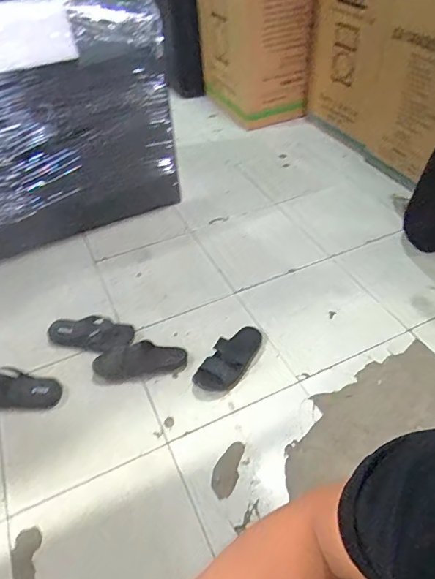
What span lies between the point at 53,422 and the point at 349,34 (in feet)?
6.197

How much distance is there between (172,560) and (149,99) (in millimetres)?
1428

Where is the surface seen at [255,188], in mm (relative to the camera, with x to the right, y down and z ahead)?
(173, -453, 1896)

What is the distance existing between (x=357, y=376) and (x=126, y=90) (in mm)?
1229

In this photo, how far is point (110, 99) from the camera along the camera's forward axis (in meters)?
1.486

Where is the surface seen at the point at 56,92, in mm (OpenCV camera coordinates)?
(-536, -658, 1404)

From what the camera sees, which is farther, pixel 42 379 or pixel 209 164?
pixel 209 164

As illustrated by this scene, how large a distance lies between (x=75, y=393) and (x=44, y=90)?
38.82 inches

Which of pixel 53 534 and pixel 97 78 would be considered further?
pixel 97 78

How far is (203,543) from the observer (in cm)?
92.1

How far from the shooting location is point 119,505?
99.4 cm

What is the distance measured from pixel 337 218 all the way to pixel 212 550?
1.344 metres

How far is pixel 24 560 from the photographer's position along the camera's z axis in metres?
0.916

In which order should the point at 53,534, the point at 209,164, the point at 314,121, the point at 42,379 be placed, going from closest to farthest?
the point at 53,534 < the point at 42,379 < the point at 209,164 < the point at 314,121

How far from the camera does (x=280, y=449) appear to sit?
1.068 m

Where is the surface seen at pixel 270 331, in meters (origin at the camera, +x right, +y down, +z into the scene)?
(0.169, 0.134, 1.343)

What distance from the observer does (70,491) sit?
1.020 metres

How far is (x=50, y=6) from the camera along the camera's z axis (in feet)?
4.144

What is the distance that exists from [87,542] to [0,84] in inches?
52.25

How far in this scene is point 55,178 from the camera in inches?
62.20

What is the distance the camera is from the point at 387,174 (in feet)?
6.307

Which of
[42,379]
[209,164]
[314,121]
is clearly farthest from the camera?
[314,121]

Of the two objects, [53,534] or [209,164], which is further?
[209,164]
